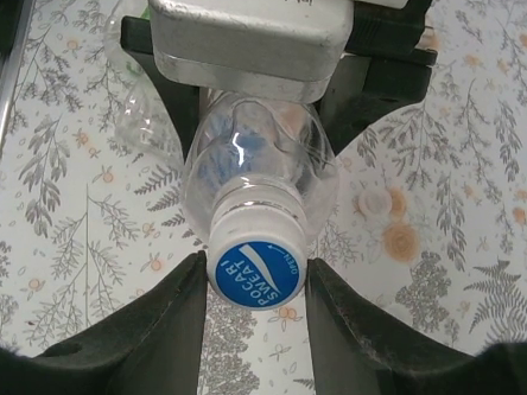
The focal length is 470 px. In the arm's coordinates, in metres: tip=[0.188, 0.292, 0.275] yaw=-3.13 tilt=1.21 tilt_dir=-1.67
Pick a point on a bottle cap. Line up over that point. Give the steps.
Bottle cap: pixel (256, 261)
Where the gripper would land: (255, 268)
Offset right in the picture ≈ -0.004 m
Offset up in the picture ≈ -0.001 m
Picture right, in the arm's axes = (cos(yaw), sin(yaw)) = (cos(-3.13), sin(-3.13)) = (-1.000, -0.012)
Picture up, in the arm's axes = (-sin(yaw), cos(yaw)) = (0.012, -1.000)
Move = offset right × picture right + offset up × picture up = -0.004 × (-1.000, -0.012) + (-0.001) × (0.012, -1.000) = (0.004, 0.001) m
Target = tip + move = (0.188, 0.292) + (0.004, 0.001) = (0.192, 0.293) m
Length of the move = √(0.004² + 0.001²) = 0.004 m
Lined up before the move (within 0.02 m)? 0.004 < 0.02, so yes
